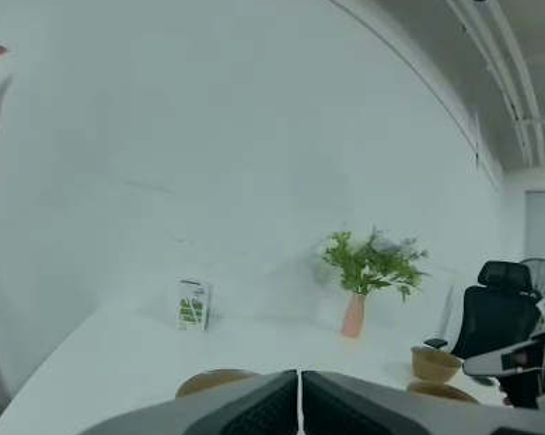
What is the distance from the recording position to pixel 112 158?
463 millimetres

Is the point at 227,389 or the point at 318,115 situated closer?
the point at 227,389

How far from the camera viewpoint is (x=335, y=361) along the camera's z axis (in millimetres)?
353

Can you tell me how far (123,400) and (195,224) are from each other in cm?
40.9

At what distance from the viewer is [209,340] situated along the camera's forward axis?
1.245 feet

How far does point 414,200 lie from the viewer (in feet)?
2.968

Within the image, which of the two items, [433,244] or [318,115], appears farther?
[433,244]

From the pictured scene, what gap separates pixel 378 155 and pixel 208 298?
81.7 cm

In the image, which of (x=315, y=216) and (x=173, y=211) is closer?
(x=173, y=211)

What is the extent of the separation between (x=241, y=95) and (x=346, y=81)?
456mm

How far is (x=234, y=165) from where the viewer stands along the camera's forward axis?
58.0cm

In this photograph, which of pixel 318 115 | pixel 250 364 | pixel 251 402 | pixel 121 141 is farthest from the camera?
pixel 318 115

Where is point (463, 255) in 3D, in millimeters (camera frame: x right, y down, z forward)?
(1382, 209, 1172)

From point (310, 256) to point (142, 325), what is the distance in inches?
19.47

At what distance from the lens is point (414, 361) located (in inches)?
11.99

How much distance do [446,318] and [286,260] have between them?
4.420ft

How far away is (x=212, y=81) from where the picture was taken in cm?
57.2

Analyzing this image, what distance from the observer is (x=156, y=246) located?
48.7 cm

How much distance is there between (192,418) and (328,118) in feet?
2.696

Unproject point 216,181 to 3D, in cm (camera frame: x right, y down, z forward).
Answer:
(-14.5, -9.7, 55.8)

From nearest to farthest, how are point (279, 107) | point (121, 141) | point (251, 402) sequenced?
point (251, 402), point (121, 141), point (279, 107)

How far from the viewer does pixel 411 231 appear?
880 mm

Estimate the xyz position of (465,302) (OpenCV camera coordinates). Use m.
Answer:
(1.313, 0.518, 1.006)
